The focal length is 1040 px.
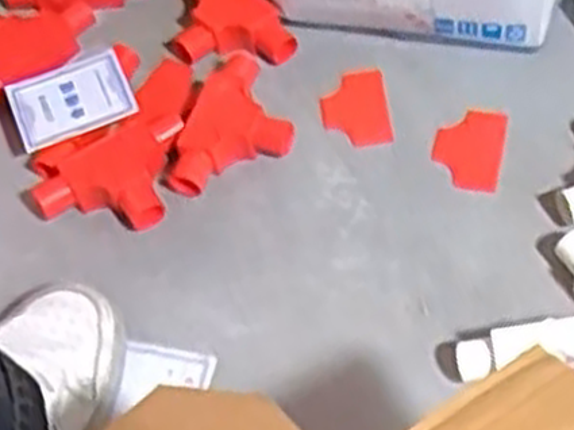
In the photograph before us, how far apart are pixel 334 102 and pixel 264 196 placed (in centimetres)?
8.6

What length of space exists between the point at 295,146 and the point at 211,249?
0.092 metres

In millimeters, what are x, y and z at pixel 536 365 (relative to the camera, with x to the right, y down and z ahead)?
(106, 64, 445)

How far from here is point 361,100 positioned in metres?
0.732

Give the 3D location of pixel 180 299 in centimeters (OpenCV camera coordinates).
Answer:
(-6.8, 5.3, 67.7)

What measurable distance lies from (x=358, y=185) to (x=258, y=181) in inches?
2.77

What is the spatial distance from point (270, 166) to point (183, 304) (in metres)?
0.114

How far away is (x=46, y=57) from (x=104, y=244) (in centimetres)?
15.7

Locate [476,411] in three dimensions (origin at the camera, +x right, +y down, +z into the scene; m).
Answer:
(0.078, 0.080, 0.433)

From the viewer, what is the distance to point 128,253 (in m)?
0.698

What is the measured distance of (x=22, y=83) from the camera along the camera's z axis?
726 millimetres

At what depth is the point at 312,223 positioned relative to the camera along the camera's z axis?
68.8 centimetres

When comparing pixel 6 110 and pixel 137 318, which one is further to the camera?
pixel 6 110

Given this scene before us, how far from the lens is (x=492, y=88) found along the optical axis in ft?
2.358

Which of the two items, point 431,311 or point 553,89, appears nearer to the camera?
point 431,311

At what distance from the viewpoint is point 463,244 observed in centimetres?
65.6

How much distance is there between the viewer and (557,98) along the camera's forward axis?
706mm

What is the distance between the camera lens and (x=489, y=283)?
25.26 inches

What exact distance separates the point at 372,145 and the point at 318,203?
5.6 centimetres

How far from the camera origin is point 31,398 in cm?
52.8

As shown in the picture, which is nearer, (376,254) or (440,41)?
(376,254)
